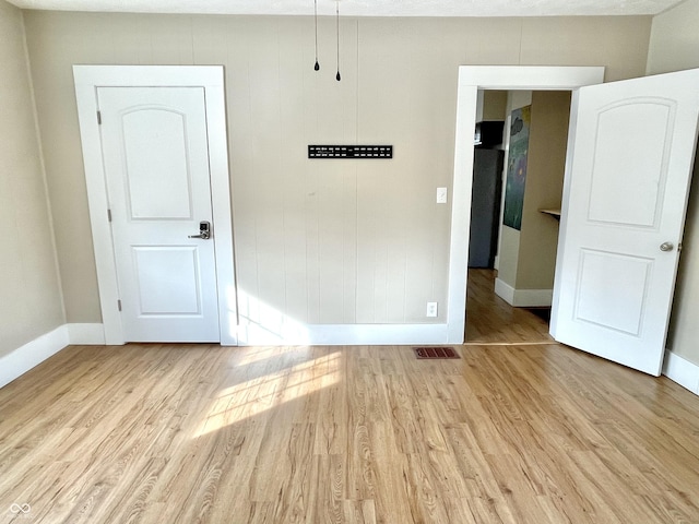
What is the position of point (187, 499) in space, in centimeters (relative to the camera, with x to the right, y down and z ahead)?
(-71, 104, 175)

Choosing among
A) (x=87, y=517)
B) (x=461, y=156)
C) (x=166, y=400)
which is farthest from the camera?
(x=461, y=156)

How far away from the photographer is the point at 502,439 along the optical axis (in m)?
2.14

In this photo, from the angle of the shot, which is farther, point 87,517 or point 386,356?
point 386,356

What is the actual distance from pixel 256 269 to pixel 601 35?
125 inches

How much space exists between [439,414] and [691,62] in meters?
2.84

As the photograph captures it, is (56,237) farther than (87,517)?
Yes

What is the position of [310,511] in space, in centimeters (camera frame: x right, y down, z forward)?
(-16, 105, 168)

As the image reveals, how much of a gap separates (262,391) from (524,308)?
9.79ft

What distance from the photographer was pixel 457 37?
9.68ft

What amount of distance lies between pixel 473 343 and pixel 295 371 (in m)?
1.54

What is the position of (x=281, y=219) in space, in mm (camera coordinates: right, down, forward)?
(-544, -335, 3178)

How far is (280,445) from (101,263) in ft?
7.28

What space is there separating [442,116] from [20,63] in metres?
3.11

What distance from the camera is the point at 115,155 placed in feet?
10.1

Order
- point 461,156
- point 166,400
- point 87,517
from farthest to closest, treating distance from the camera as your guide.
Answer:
point 461,156 → point 166,400 → point 87,517

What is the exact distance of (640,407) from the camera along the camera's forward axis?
2434mm

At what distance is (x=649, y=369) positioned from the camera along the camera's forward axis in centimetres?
281

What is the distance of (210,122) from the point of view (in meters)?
3.01

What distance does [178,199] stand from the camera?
3.13m

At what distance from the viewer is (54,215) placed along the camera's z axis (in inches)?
124

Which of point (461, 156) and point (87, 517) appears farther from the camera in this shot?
point (461, 156)

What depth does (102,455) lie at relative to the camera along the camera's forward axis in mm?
2021
